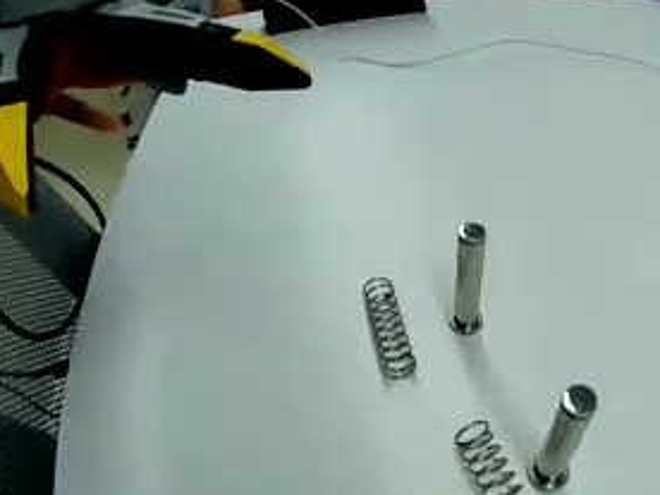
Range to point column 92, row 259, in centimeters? about 33.6 cm
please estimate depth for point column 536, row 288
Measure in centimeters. about 24.4 cm
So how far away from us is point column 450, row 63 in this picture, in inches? about 19.5 in
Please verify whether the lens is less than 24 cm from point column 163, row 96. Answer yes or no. no
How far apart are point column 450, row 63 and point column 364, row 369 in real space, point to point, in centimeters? about 38.3 cm
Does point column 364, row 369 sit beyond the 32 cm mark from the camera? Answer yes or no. no
